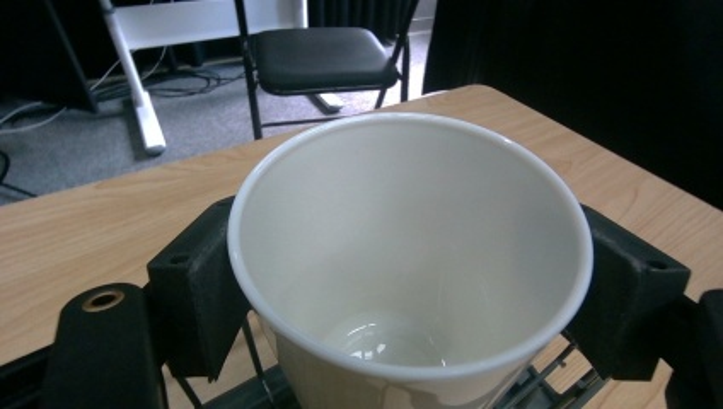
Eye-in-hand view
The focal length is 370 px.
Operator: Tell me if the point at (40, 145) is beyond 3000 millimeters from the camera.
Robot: No.
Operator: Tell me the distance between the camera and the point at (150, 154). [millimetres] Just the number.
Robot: 1313
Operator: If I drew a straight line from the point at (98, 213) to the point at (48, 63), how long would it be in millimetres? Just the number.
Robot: 1290
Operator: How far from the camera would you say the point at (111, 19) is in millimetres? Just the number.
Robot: 1297
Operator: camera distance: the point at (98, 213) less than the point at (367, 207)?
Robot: No.
